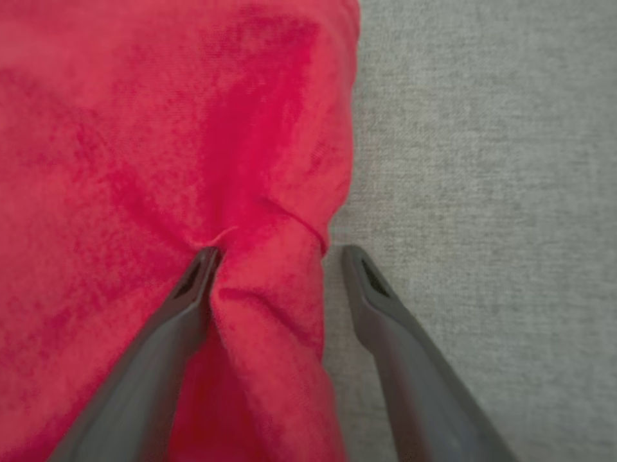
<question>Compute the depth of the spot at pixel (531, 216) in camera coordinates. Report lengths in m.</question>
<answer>Somewhere near 0.10 metres.</answer>
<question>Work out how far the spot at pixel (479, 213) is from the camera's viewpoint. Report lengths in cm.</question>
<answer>About 10 centimetres from the camera.</answer>
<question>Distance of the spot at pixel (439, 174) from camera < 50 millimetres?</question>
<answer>no</answer>
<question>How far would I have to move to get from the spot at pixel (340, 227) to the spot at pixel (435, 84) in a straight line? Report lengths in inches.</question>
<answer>Somewhere around 2 inches.</answer>
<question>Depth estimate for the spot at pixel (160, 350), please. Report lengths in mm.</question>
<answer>That's 67 millimetres.</answer>
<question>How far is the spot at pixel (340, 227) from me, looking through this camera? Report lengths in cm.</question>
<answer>Maybe 10 centimetres.</answer>
